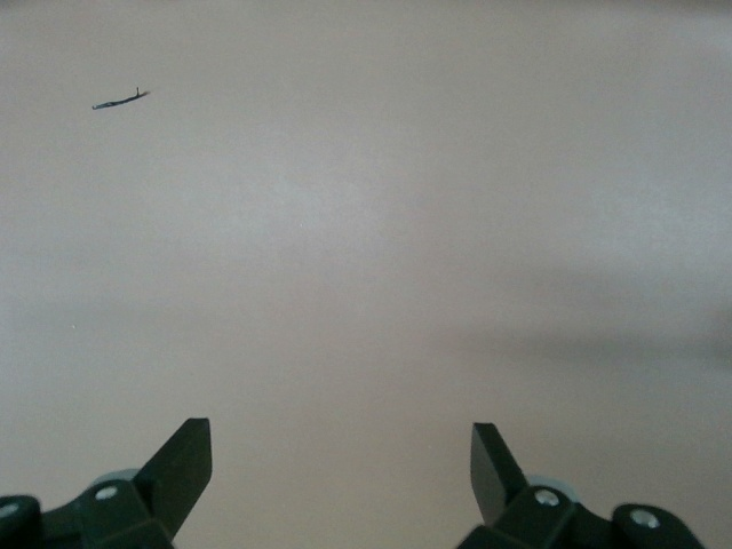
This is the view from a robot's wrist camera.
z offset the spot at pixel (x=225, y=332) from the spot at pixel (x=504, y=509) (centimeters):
52.0
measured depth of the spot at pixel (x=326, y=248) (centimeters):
59.9
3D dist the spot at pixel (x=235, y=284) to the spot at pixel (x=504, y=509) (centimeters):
56.0
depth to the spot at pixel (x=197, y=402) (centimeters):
64.7
